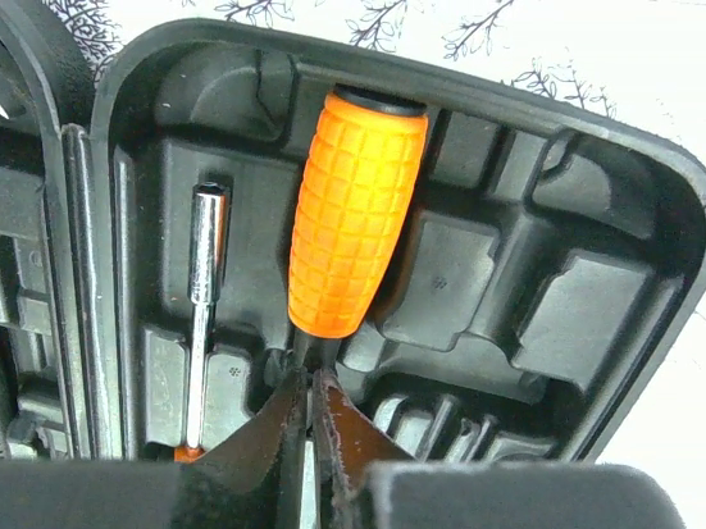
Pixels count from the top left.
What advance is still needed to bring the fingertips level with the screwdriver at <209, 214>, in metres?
~0.023 m
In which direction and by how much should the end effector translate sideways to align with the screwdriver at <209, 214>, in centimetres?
2.6 cm left
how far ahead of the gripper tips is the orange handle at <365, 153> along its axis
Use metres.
~0.016 m
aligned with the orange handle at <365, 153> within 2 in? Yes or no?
no
